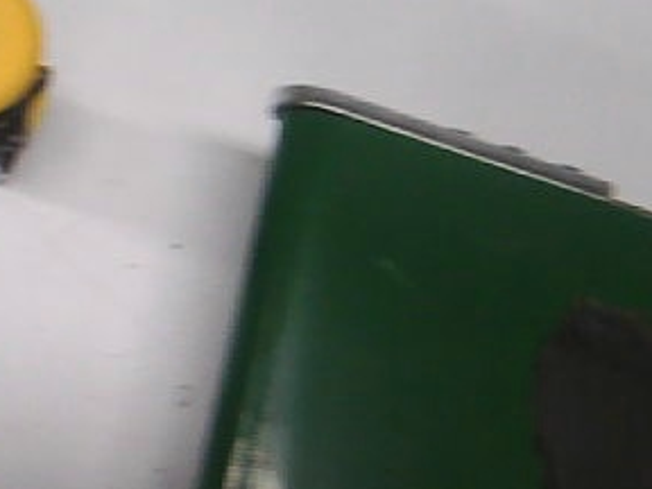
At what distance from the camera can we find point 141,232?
0.314m

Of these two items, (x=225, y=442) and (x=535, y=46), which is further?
(x=535, y=46)

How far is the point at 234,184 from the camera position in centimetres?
32.5

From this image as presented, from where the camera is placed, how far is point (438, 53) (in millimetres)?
353

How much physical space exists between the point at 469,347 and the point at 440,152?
1.79 inches

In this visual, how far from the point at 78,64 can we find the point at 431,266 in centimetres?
12.4

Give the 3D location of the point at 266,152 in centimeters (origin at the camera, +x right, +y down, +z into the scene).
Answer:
(-1.8, -2.7, 32.9)

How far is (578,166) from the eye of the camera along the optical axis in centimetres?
35.9

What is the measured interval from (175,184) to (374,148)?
7.8 cm

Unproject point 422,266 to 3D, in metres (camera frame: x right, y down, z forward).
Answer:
(0.022, 0.005, 0.263)

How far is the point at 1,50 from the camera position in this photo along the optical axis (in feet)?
0.777

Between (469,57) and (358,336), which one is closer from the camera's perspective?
(358,336)

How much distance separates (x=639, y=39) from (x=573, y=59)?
2.5 cm

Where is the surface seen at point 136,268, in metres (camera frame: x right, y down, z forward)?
(-0.053, 0.007, 0.312)

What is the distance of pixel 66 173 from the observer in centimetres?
31.1

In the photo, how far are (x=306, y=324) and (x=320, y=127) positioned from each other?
4.6 cm

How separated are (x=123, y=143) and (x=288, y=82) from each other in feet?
0.179

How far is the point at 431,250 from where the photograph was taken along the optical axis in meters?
0.265

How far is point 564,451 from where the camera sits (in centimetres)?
11.9

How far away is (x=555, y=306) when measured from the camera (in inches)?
10.69
